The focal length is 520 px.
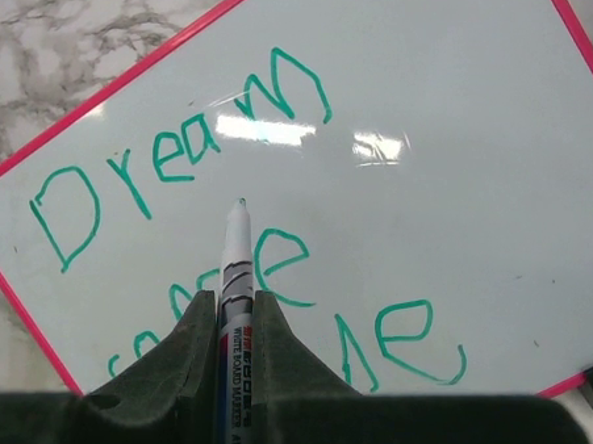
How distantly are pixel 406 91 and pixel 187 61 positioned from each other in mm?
118

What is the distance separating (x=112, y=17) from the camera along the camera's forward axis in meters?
0.562

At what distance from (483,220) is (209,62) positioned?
0.170m

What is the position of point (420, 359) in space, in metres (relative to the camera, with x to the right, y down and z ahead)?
(0.069, 0.077, 0.292)

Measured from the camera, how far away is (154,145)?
0.284m

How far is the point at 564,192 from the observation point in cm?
28.2

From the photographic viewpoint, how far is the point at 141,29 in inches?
21.26

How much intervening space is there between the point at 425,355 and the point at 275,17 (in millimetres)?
201

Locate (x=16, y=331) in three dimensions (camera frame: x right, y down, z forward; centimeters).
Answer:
(-26.1, 10.2, 46.0)

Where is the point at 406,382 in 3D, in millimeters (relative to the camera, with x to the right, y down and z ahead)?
(62, 91, 293)

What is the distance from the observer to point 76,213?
0.294 meters

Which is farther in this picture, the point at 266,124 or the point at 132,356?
the point at 132,356

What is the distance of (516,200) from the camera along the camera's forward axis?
28.3 cm

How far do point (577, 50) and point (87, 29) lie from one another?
19.64 inches

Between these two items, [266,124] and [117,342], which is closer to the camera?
[266,124]

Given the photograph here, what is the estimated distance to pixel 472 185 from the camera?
282mm

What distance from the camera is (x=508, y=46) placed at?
27.4 centimetres

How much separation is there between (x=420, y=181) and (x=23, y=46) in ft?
1.764

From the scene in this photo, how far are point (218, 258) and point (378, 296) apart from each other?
91 millimetres

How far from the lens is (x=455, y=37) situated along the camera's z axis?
275 mm
